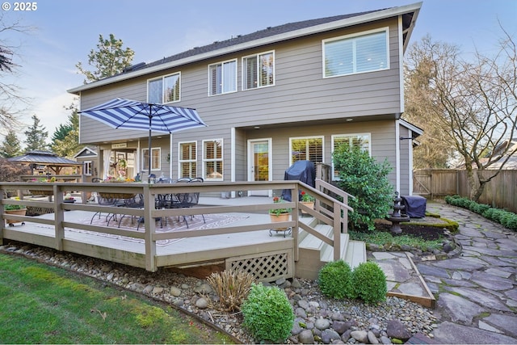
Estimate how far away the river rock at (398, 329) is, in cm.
251.7
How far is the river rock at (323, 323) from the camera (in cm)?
262.7
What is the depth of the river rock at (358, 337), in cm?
245.5
